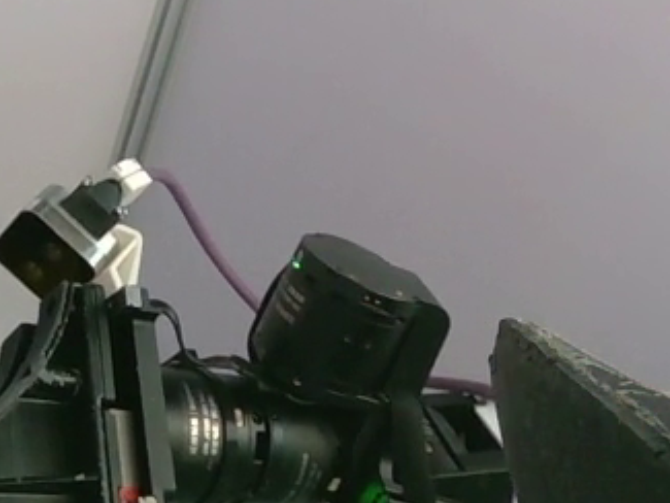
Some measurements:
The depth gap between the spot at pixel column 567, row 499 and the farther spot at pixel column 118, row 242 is 0.252 meters.
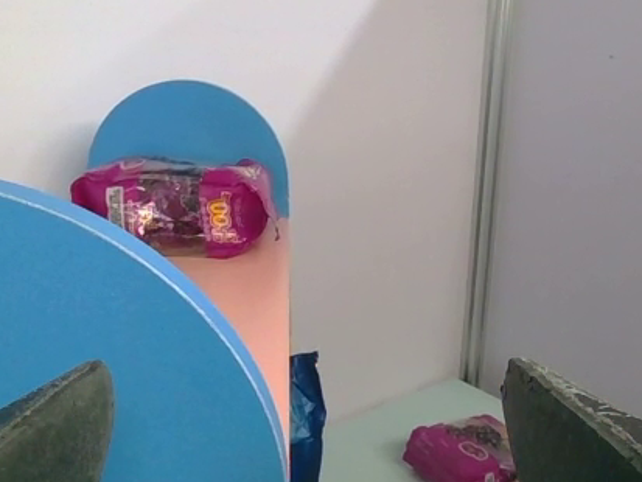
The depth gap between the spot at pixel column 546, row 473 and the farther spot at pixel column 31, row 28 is 0.567 meters.
